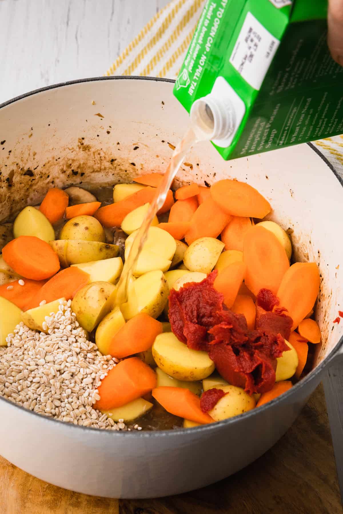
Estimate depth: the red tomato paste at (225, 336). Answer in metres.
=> ~0.387 m.
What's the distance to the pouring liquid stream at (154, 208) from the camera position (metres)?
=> ~0.426 m.
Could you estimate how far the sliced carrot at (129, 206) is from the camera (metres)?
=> ~0.507 m.
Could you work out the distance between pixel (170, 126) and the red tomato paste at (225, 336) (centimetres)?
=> ~17.7 cm.
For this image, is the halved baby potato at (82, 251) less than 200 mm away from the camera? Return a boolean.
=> False
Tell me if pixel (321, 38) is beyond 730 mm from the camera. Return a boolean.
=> False
